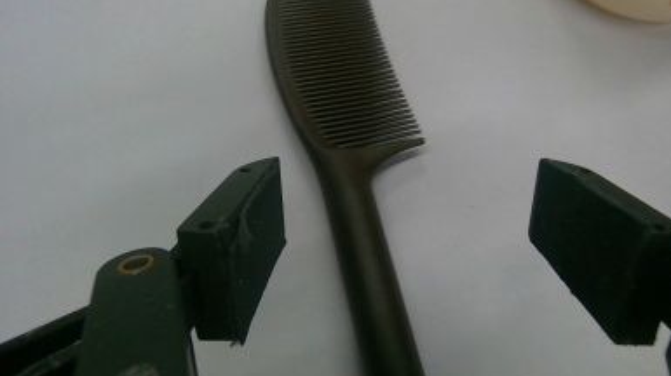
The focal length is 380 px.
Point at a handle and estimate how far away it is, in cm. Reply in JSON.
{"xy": [370, 281], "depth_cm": 13.3}
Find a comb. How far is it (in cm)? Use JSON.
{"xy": [352, 120], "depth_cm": 15.4}
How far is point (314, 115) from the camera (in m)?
0.153
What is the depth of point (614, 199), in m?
0.075
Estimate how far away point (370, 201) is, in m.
0.143
